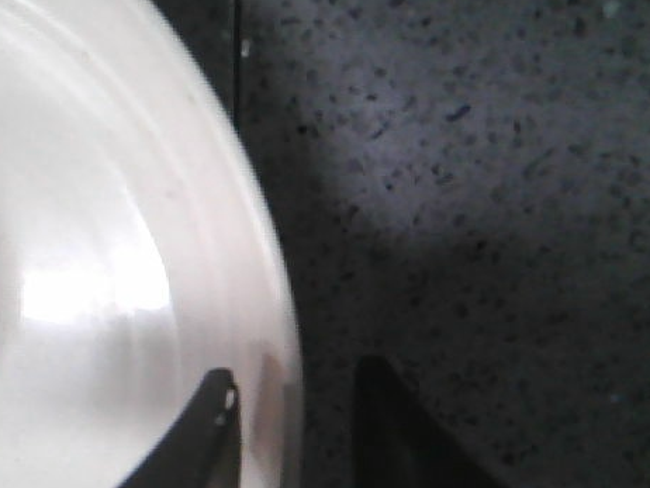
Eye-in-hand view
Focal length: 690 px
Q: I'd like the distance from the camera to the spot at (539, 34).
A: The camera sees the spot at (539, 34) at a depth of 12.7 cm.
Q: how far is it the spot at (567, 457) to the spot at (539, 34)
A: Taking depth into account, the spot at (567, 457) and the spot at (539, 34) are 8.0 cm apart.
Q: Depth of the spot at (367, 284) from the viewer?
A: The distance between the camera and the spot at (367, 284) comes out to 13.7 cm.
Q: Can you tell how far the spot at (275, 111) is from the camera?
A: The spot at (275, 111) lies at roughly 13.5 cm from the camera.
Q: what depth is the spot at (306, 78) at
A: Relative to the camera, the spot at (306, 78) sits at a depth of 13.3 cm.
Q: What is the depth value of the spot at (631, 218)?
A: The z-distance from the camera to the spot at (631, 218) is 13.0 cm.
